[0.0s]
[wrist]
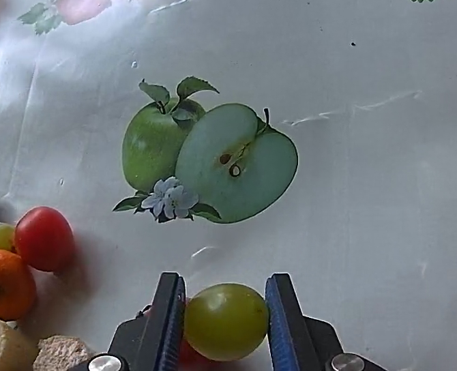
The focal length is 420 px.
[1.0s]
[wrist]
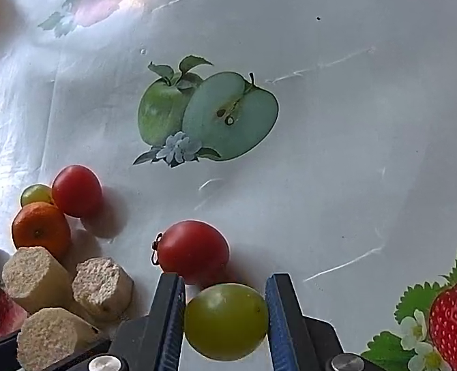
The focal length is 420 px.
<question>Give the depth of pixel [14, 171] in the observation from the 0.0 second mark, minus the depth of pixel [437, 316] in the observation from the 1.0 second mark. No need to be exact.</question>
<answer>94 millimeters</answer>
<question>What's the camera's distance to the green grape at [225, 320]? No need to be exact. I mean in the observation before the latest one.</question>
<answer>~117 millimeters</answer>
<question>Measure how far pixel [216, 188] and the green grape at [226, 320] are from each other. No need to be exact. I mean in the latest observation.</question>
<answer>~113 millimeters</answer>
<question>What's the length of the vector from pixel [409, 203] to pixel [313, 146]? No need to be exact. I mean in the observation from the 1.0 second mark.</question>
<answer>~60 millimeters</answer>
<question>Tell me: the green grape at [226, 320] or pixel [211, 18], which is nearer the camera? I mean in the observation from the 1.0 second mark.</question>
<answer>the green grape at [226, 320]</answer>
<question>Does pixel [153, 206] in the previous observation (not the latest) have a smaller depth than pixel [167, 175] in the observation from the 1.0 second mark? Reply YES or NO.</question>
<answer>YES</answer>
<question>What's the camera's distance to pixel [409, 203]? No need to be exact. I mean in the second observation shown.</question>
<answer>~177 millimeters</answer>
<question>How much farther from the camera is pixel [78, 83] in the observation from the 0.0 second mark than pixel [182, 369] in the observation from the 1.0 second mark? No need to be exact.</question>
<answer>71 millimeters</answer>
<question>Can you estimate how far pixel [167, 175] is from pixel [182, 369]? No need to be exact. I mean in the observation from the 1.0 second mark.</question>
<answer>~111 millimeters</answer>
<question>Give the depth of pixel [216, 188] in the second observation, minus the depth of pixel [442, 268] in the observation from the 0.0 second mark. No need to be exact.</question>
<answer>82 millimeters</answer>
